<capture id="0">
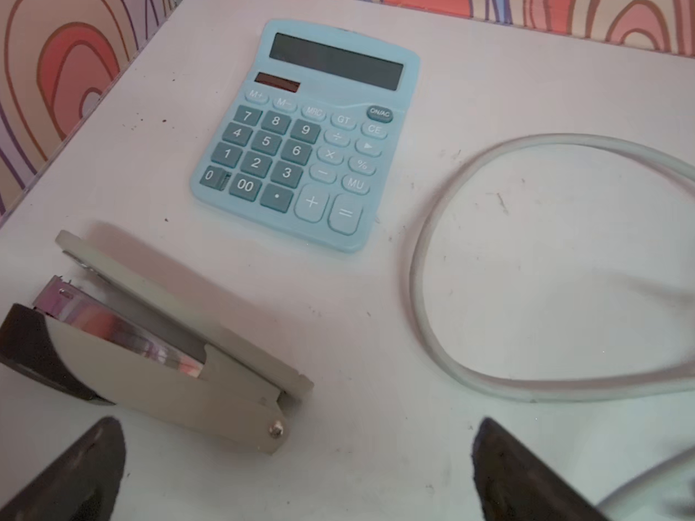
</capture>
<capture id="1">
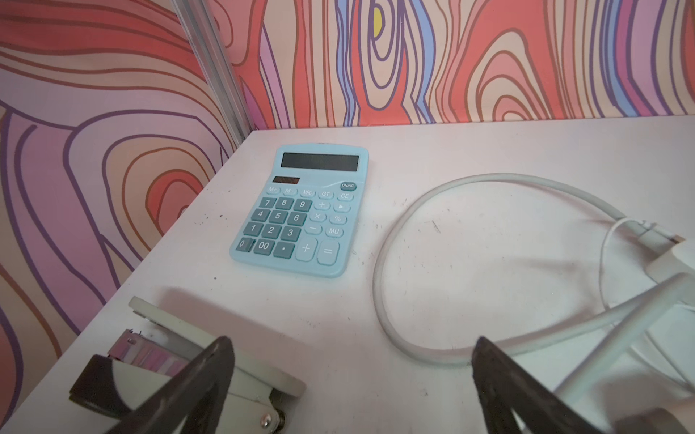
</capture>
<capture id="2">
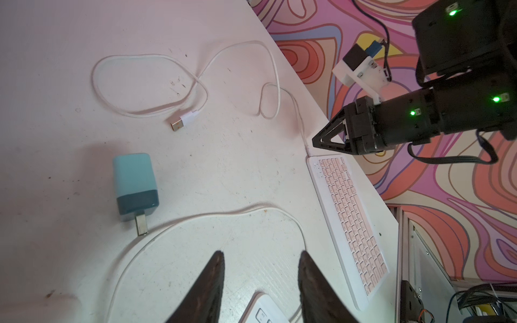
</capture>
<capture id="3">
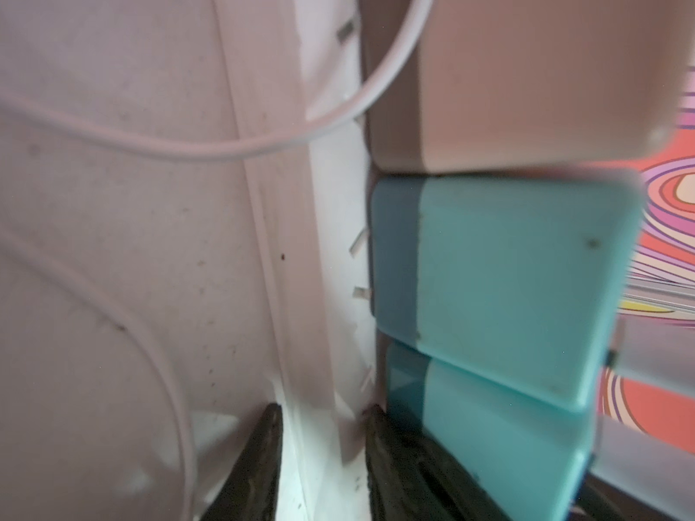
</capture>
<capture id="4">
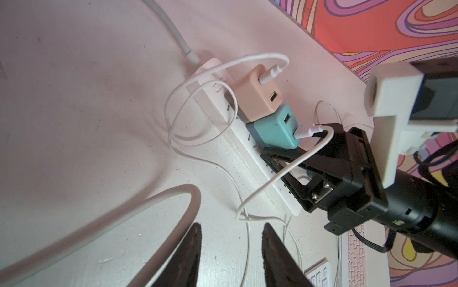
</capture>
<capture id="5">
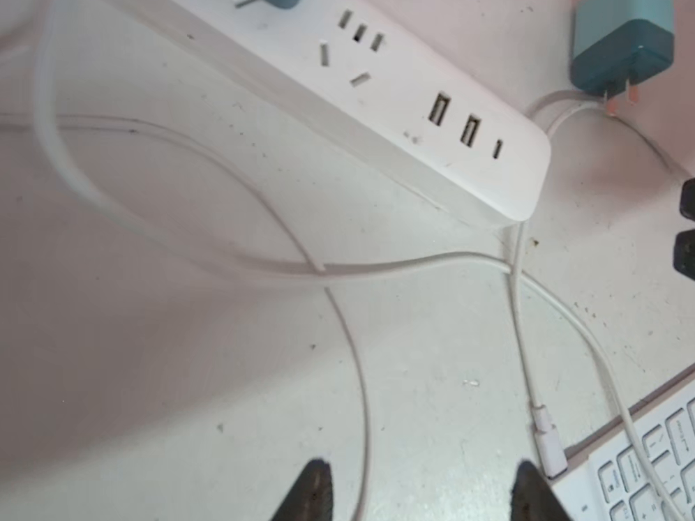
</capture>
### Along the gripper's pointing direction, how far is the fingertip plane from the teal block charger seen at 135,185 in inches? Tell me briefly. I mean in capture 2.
The teal block charger seen at 135,185: 2.1 inches.

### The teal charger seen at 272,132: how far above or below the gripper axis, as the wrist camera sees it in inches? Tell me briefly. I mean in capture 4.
Target offset 0.8 inches up.

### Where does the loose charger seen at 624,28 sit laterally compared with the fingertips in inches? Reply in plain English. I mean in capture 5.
For the loose charger seen at 624,28: 3.6 inches to the right.

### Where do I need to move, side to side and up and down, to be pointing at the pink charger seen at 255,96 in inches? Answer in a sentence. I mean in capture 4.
Move 1.0 inches to the right and 2.2 inches up.

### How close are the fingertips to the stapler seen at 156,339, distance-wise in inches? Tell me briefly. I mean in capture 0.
Roughly 3.9 inches.

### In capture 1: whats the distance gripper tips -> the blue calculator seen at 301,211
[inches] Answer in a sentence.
The blue calculator seen at 301,211 is 6.7 inches away.

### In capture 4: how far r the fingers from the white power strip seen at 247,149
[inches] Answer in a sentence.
I'd put it at 4.0 inches.

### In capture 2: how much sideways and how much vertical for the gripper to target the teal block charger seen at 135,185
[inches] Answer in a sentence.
Adjust 3.8 inches to the left and 0.3 inches up.

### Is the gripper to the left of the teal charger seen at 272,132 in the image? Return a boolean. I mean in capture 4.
true

